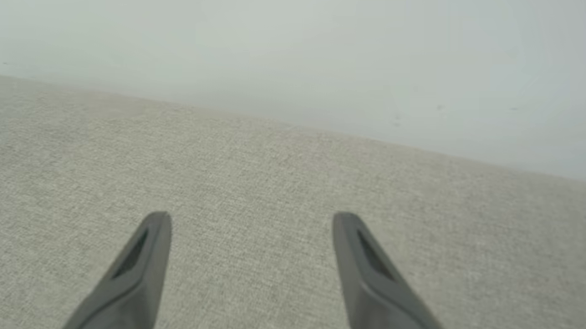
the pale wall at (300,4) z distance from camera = 44.3 cm
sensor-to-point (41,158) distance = 27.0 cm
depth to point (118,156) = 27.6 cm
